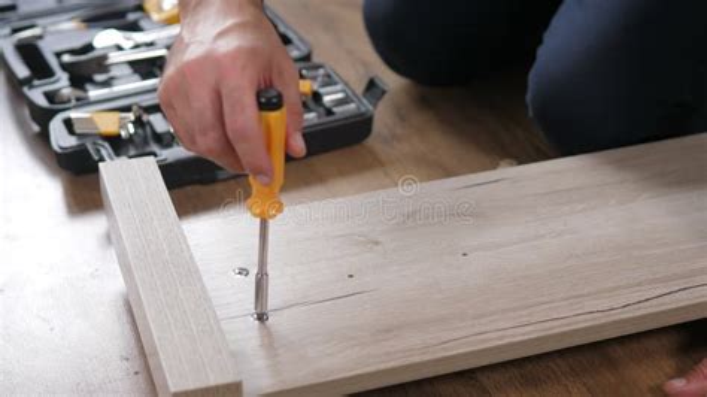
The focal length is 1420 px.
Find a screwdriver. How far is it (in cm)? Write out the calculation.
Pixel: (267, 193)
Opposite edges: (261, 321), (273, 88)
Apparent span = sqrt((273 - 261)^2 + (321 - 88)^2) = 233 px
True span ≈ 18.2 cm
Depth = focal length * true span / apparent span = 1420 * 18.2 / 233 = 110.9 cm
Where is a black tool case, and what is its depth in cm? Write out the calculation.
Pixel: (202, 170)
Opposite edges: (52, 149), (375, 105)
Apparent span = sqrt((375 - 52)^2 + (149 - 105)^2) = 326 px
True span ≈ 34.8 cm
Depth = focal length * true span / apparent span = 1420 * 34.8 / 326 = 151.6 cm
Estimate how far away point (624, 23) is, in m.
1.447
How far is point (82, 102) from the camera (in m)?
1.552
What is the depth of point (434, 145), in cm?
160.3
